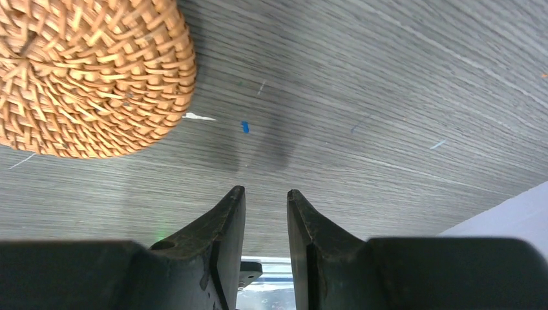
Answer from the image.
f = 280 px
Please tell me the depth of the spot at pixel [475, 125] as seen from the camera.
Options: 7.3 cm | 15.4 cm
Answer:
15.4 cm
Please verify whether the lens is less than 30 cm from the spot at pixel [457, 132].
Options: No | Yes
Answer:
Yes
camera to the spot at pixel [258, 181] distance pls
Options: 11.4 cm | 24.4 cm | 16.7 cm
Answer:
16.7 cm
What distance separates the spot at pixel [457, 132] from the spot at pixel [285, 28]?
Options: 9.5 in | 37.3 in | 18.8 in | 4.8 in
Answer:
4.8 in
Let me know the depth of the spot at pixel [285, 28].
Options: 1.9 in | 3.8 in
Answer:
3.8 in
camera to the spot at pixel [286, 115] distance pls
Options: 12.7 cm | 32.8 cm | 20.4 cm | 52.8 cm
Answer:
12.7 cm
